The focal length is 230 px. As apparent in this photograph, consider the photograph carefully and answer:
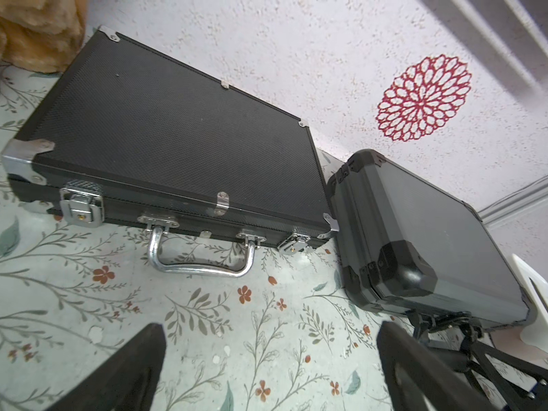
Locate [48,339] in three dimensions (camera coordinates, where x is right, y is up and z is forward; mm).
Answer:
(-150, -84, 156)

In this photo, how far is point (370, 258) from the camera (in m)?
0.276

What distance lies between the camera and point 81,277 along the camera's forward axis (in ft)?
0.606

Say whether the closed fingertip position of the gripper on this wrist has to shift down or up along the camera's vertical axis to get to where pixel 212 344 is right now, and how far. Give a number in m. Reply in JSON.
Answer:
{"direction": "down", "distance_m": 0.065}

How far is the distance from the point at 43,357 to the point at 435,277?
338mm

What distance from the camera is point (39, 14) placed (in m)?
0.194

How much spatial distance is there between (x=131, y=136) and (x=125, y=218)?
0.226ft

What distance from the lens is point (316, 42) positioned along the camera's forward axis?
1.235 feet

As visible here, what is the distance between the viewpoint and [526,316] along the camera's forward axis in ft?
1.102

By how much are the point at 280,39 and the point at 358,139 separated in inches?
9.97

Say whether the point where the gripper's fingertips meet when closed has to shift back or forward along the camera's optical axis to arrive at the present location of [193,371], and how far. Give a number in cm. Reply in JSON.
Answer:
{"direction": "forward", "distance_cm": 9.1}

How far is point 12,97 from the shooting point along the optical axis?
0.231m

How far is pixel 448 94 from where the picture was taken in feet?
1.415

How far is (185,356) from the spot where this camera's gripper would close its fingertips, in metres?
0.136

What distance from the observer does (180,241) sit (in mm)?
240

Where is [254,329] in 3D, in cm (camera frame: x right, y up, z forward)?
(-2.0, -11.5, 22.9)

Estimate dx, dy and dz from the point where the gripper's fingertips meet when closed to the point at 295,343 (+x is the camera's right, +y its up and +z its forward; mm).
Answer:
(21, -85, 146)

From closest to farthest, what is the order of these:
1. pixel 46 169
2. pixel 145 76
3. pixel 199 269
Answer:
pixel 46 169 < pixel 199 269 < pixel 145 76

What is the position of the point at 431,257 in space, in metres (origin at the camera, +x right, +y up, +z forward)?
(0.184, -0.057, 0.266)

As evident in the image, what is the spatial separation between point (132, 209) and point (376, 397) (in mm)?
309

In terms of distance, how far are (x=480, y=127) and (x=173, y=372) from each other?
25.94 inches

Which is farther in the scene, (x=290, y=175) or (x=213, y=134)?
(x=290, y=175)

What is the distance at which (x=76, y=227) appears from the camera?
202 millimetres

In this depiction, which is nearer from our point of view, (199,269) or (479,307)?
(199,269)

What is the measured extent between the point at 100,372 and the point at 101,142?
18.1 cm

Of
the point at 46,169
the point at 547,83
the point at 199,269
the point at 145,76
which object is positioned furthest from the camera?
the point at 547,83

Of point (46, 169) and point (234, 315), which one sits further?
point (234, 315)
